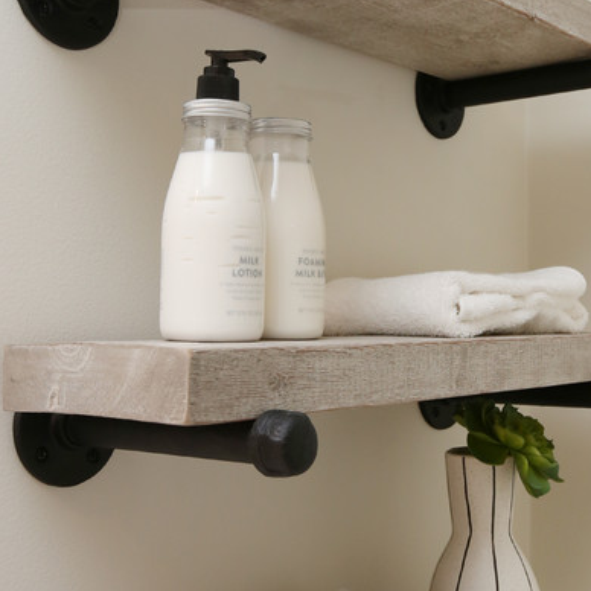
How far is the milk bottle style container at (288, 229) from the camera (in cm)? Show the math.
Edge pixels: (283, 118), (299, 340)
Physical size ≈ 14.6 cm
Size in pixels = √((299 − 283)² + (340 − 118)²) = 223 px
Focal length ≈ 980 px
Depth = focal length × physical size ÷ size in pixels = 980 × 14.6 ÷ 223 = 64.2 cm
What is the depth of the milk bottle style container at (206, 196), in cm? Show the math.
Edge pixels: (213, 50), (211, 342)
Physical size ≈ 17.2 cm
Size in pixels = √((213 − 211)² + (342 − 50)²) = 292 px
Depth = focal length × physical size ÷ size in pixels = 980 × 17.2 ÷ 292 = 57.7 cm
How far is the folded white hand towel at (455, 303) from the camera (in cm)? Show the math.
Edge pixels: (325, 310), (582, 300)
Physical size ≈ 20.2 cm
Size in pixels = √((582 − 325)² + (310 − 300)²) = 257 px
Depth = focal length × physical size ÷ size in pixels = 980 × 20.2 ÷ 257 = 77.0 cm
